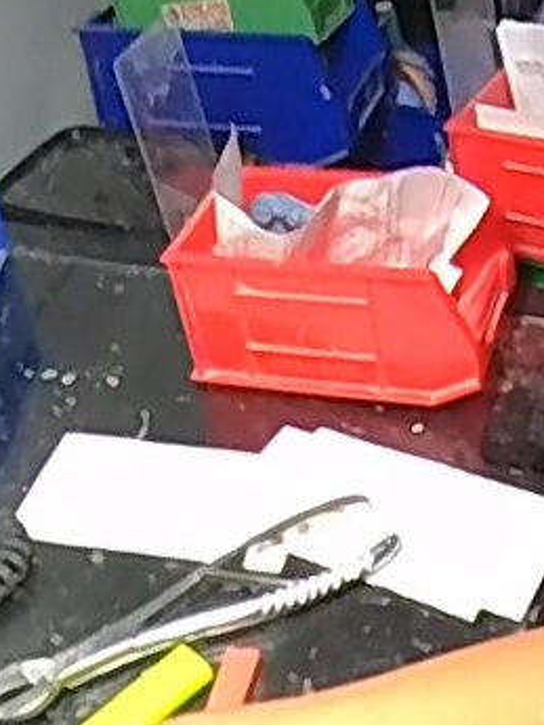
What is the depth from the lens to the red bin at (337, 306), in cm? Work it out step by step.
Edges: (161, 263), (509, 299)
True size parallel to the image plane: about 19.6 cm
Size in the image = sqrt((509 - 161)^2 + (299 - 263)^2) = 350 px
Focal length: about 1220 px
Depth = focal length * true size / size in the image = 1220 * 19.6 / 350 = 68.3 cm
